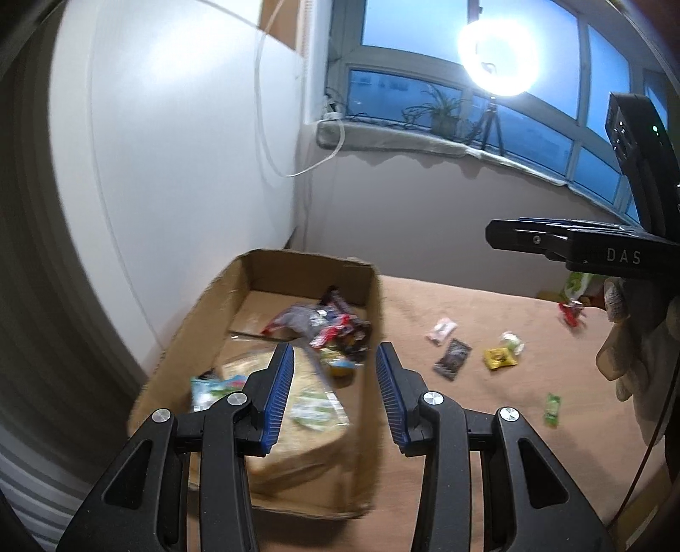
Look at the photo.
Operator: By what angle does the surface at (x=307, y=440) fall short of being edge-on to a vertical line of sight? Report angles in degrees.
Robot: 85°
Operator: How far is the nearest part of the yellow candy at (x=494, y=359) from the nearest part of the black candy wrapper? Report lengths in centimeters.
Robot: 2.2 centimetres
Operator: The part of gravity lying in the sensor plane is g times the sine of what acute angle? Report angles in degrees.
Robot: 54°
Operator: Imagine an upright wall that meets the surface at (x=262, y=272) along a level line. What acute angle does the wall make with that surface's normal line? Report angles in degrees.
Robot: 82°
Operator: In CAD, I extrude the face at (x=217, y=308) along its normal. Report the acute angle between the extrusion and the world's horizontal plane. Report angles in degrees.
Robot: 12°
